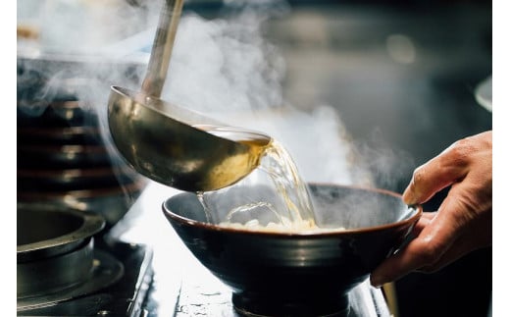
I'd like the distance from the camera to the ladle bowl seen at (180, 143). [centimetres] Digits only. 64.1
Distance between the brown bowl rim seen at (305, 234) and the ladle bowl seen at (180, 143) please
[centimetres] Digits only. 12.1
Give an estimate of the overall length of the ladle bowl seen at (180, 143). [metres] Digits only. 0.117
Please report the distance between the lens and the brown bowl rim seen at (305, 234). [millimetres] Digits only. 591
